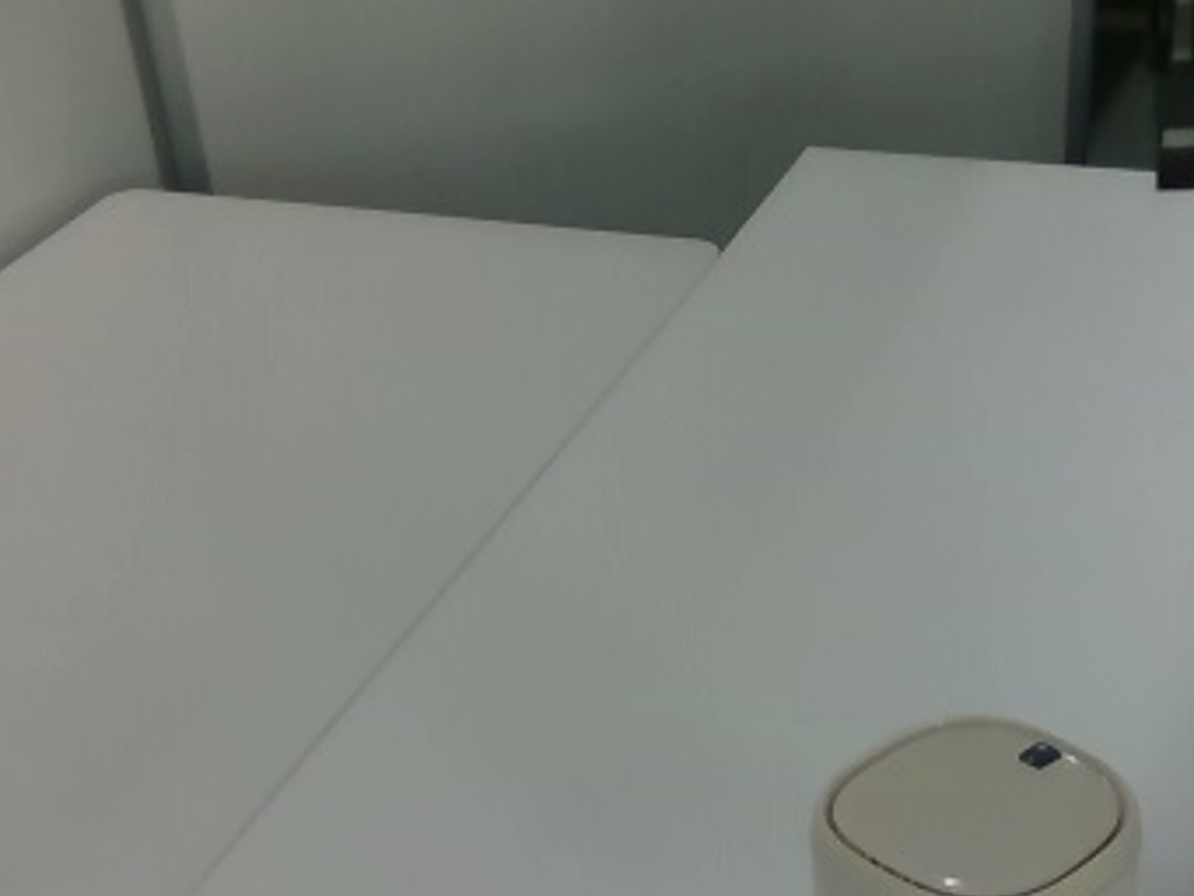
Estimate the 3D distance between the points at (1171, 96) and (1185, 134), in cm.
4.7
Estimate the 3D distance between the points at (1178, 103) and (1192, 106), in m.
0.007
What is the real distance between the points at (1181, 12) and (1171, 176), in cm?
9.7
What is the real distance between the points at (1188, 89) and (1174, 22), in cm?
3.1
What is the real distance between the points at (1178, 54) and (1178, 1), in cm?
2.7
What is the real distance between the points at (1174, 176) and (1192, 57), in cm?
9.1
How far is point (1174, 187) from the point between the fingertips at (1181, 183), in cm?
0.9
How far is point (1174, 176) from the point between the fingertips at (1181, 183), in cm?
1.9
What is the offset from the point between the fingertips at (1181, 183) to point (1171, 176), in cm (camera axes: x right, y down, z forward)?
-0.9, 0.1, -1.7
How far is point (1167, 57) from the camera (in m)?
0.98
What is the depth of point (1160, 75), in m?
0.99
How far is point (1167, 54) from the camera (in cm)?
98.0
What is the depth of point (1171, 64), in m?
0.98
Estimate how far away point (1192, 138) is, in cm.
104.9
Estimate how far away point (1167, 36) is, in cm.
100.4
